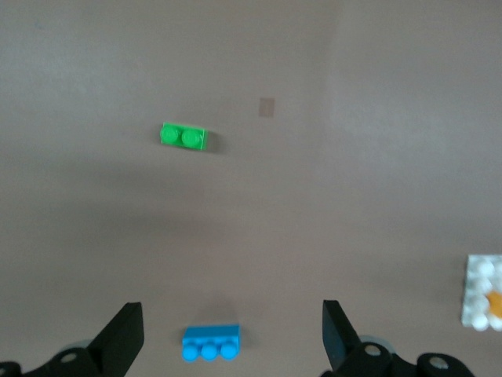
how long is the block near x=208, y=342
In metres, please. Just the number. 0.095
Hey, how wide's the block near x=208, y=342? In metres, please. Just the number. 0.057
